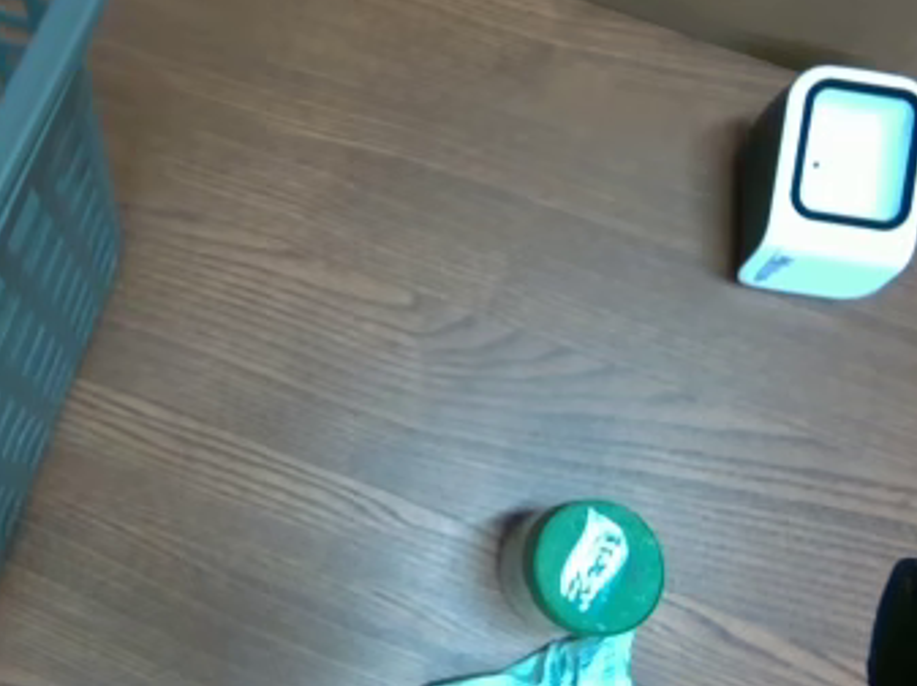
Prompt: What is the longest measurement of the jar @ <580, 556>, in metres? Return JSON.
Response: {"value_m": 0.089}

Prompt: How much is the width of the jar @ <580, 556>, in metres? Return JSON.
Response: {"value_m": 0.063}

